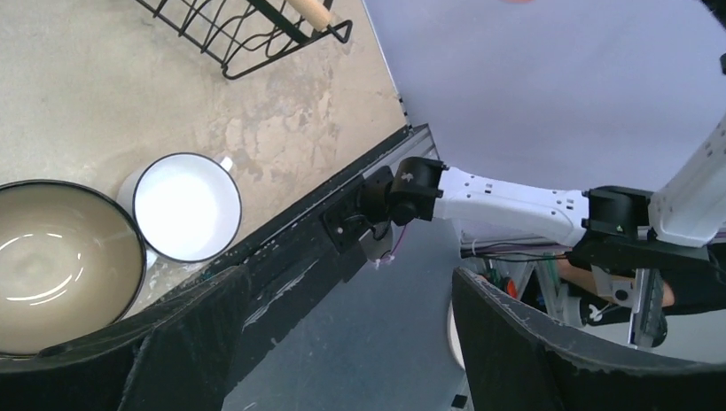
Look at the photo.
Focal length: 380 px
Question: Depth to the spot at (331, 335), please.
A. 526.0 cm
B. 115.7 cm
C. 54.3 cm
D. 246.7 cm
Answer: C. 54.3 cm

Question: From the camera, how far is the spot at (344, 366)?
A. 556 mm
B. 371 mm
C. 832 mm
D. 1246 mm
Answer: A. 556 mm

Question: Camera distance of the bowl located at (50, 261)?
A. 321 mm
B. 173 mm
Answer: A. 321 mm

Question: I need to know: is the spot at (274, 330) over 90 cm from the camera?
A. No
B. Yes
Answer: A. No

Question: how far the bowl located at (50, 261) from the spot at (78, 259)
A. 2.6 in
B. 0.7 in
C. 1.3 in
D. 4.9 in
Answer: B. 0.7 in

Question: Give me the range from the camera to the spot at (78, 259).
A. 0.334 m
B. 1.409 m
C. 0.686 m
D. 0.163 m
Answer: A. 0.334 m

